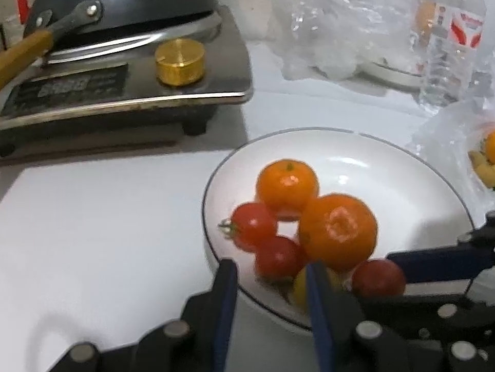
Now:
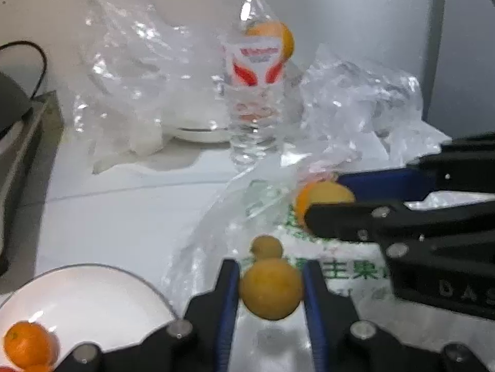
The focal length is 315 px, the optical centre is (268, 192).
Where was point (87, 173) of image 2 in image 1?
[280, 77]
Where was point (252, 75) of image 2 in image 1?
[464, 36]
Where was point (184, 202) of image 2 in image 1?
[389, 120]
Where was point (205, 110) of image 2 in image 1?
[400, 55]
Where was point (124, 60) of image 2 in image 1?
out of view
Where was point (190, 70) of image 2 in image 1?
[409, 16]
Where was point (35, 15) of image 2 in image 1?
out of view
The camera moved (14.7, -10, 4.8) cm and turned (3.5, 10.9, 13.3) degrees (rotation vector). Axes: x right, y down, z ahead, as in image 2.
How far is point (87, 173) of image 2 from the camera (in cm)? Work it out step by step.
Match in image 1: (280, 77)
Lens distortion: too large to triangulate
Estimated depth ≈ 38.3 cm
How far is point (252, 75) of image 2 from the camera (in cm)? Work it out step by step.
Match in image 1: (464, 36)
Lens distortion: too large to triangulate
Estimated depth ≈ 29.9 cm
